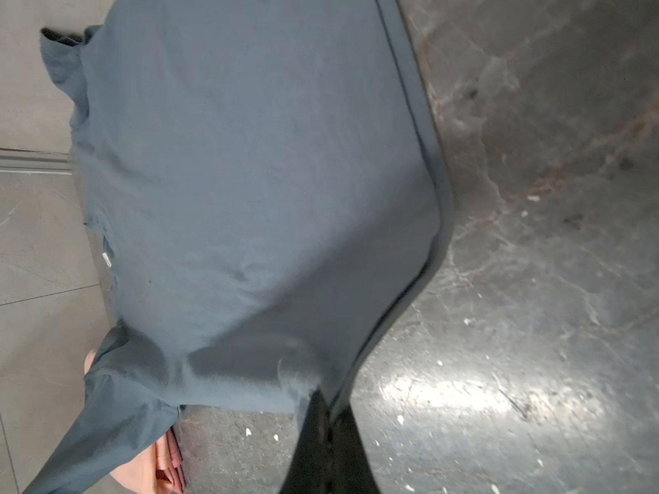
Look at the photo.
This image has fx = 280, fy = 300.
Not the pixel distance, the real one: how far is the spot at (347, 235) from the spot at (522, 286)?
About 4.0 inches, straight-line.
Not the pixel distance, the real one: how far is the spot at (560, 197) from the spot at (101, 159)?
About 22.0 inches, straight-line.
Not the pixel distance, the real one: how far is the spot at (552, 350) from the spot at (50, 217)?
About 36.0 inches, straight-line.
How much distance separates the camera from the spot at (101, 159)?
Roughly 16.9 inches.
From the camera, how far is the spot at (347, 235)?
7.3 inches.
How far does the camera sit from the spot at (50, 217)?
Somewhere near 25.4 inches.
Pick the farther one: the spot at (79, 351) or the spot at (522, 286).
The spot at (79, 351) is more distant.
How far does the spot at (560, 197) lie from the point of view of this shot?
Depth: 4.7 inches.
